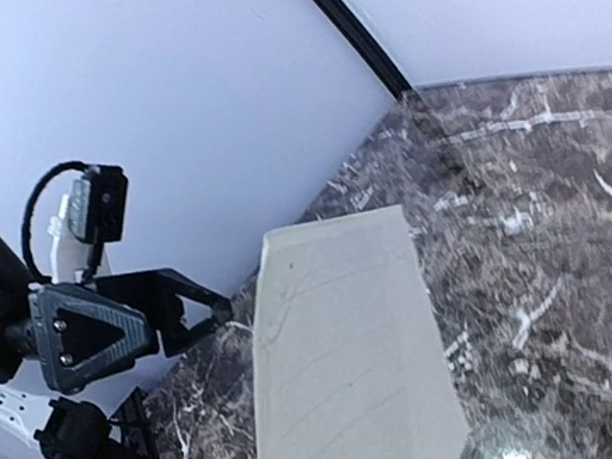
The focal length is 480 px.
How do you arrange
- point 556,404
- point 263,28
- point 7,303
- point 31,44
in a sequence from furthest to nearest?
point 263,28, point 31,44, point 7,303, point 556,404

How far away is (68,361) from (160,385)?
48.7 cm

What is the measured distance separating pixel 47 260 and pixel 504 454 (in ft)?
2.109

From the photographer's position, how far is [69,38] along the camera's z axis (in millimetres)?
625

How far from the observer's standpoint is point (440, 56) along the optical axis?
0.741 metres

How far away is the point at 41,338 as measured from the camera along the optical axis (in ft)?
0.842

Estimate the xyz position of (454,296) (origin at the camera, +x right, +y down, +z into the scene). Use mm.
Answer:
(140, 62, 436)

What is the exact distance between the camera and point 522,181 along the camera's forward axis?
1.548 ft

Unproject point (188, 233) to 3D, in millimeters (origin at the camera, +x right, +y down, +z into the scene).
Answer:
(-186, 6, 750)

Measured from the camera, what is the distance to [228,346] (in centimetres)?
65.2

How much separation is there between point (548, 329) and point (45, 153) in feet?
2.206

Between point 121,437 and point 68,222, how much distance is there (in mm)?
489

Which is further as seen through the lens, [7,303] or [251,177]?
[251,177]

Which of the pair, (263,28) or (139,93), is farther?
(263,28)

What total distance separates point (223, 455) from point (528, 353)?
1.120 ft

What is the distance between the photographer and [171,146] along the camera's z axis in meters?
0.721

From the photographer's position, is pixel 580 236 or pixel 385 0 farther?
pixel 385 0

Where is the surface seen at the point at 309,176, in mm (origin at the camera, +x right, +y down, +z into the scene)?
(6, -92, 834)

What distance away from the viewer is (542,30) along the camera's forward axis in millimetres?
543

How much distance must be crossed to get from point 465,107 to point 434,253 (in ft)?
0.887

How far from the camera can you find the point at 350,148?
2.789ft

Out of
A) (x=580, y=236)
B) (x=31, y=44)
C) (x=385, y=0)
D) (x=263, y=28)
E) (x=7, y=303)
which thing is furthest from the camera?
(x=263, y=28)

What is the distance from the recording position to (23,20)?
1.929 ft
